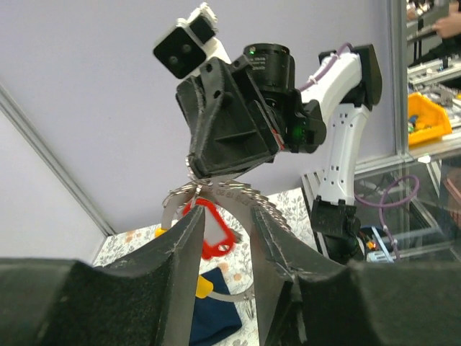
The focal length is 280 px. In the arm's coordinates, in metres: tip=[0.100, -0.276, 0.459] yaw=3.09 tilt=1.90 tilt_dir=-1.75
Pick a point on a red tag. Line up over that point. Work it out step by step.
Red tag: at (211, 230)
Where the gripper would land: below the picture
Error right in the picture ≈ -0.018 m
Error up in the picture ≈ 0.020 m
Picture right, in the arm's axes = (cos(yaw), sin(yaw)) = (cos(3.09), sin(3.09)) = (-0.999, 0.052)
Picture up, in the arm's axes = (-sin(yaw), cos(yaw)) = (-0.052, -0.999)
Move = error right × picture right + error up × picture up = -0.018 × (-0.999, 0.052) + 0.020 × (-0.052, -0.999) = (0.017, -0.021) m
Goal = tip + move = (0.100, -0.276) + (0.017, -0.021) = (0.117, -0.297) m
Length of the move = √(0.017² + (-0.021)²) = 0.027 m
Lined up to begin with (within 0.02 m)? 0.027 ≥ 0.02, so no
